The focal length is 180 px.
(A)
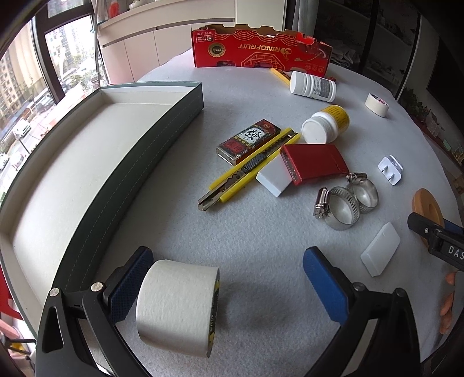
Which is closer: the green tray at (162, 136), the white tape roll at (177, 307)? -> The white tape roll
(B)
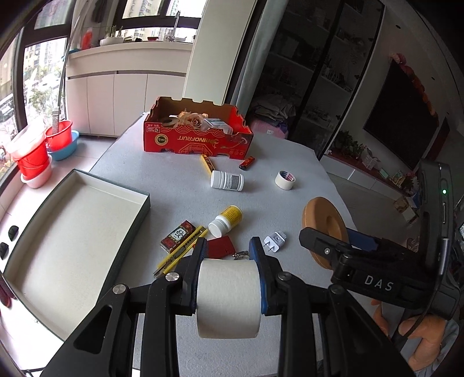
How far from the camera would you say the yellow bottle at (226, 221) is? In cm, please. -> 30.6 centimeters
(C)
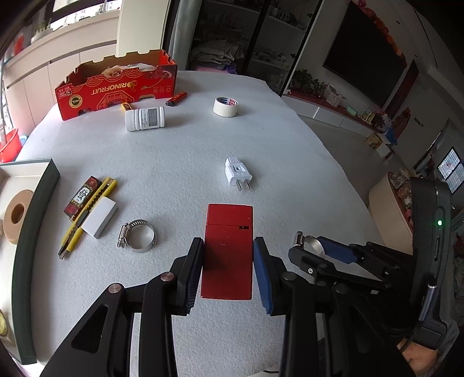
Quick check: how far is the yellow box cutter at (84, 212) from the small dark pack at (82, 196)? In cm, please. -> 2.6 centimeters
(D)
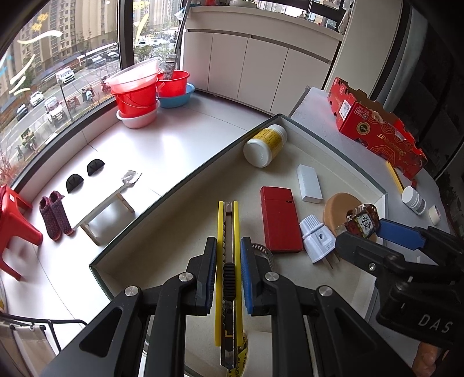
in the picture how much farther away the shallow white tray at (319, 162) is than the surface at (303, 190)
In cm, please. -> 5.1 centimeters
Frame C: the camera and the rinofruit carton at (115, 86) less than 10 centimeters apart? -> No
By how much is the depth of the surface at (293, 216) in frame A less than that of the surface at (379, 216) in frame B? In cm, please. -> 151.1 centimeters
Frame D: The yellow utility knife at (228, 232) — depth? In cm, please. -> 12.8 centimeters
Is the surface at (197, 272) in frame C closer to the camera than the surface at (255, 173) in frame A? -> Yes
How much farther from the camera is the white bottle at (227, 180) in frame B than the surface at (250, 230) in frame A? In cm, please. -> 26.3 centimeters
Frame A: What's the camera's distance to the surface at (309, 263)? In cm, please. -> 9.8 centimeters
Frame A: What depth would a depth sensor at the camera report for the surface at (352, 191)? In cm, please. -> 13.7 centimeters
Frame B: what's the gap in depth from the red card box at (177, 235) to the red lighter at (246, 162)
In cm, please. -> 21.4 centimeters
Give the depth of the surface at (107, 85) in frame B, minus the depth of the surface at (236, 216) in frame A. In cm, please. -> 78.1 centimeters
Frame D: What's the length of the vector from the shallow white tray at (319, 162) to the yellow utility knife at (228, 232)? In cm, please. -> 19.1 centimeters
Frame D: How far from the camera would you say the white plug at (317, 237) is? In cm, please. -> 14.6 centimeters
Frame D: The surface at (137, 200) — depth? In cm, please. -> 77.0 centimeters
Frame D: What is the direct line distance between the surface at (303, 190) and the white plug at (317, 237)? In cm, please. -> 6.1 centimeters
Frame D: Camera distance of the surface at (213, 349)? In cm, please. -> 10.0 centimeters
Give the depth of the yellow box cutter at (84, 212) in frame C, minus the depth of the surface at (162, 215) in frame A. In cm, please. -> 3.5 centimeters
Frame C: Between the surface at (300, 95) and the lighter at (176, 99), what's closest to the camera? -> The lighter at (176, 99)
